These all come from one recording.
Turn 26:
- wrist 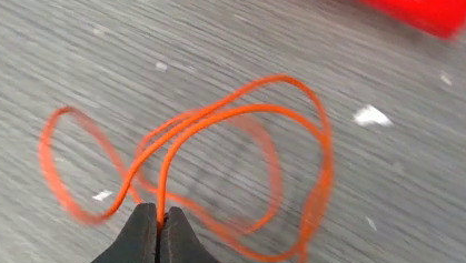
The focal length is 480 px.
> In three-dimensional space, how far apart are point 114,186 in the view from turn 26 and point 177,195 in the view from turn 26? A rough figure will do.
0.03 m.
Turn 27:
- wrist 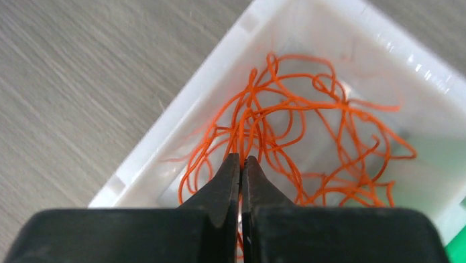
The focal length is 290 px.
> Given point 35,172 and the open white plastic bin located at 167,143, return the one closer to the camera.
The open white plastic bin located at 167,143.
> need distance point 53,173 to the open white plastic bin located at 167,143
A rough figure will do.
0.14 m.
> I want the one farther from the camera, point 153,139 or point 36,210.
Point 36,210.
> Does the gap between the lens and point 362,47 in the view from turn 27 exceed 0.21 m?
No.
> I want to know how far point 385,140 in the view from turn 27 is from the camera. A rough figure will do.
0.18 m.
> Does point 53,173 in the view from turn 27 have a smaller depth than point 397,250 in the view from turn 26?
No.
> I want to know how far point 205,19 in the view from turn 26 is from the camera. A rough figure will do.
0.20 m.
